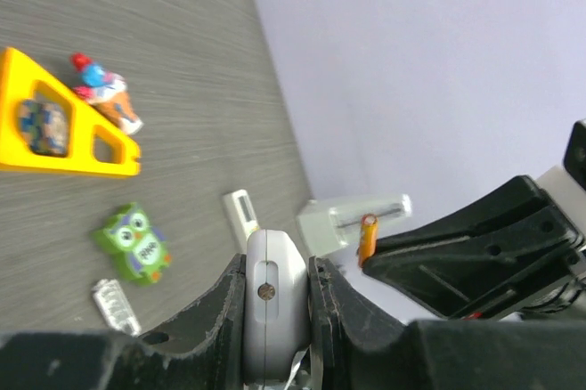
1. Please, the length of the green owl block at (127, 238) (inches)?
2.8 inches
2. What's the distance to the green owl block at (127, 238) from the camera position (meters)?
0.340 meters
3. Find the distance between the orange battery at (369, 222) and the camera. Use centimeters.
23.6 centimeters
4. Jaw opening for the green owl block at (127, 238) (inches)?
2.0 inches
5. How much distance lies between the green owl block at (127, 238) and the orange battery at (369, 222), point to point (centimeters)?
22.0 centimeters
